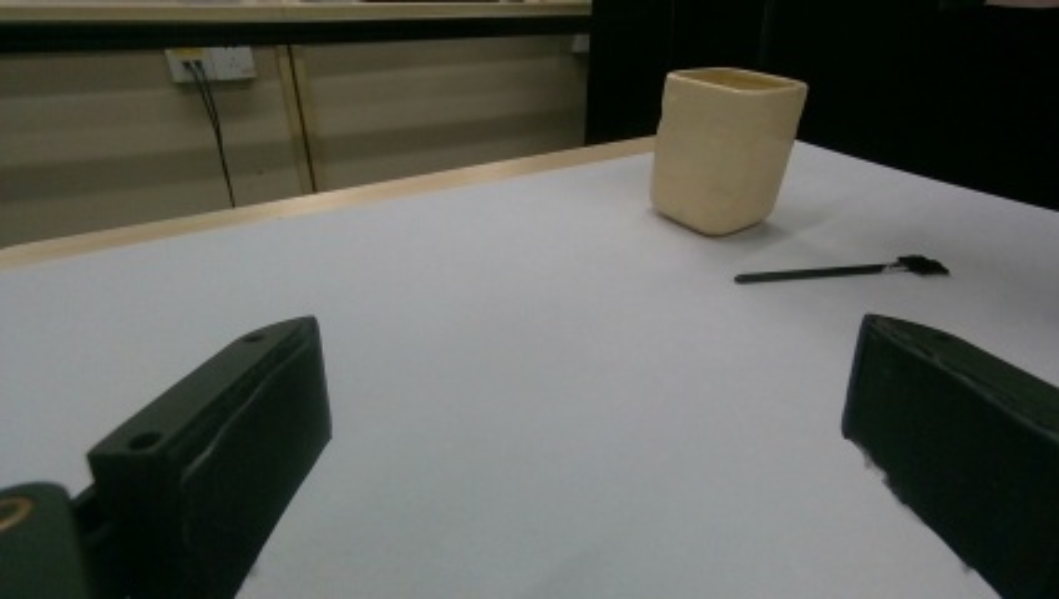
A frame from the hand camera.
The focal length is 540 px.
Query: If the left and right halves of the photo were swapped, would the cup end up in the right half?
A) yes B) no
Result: B) no
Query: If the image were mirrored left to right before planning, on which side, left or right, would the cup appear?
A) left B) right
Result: A) left
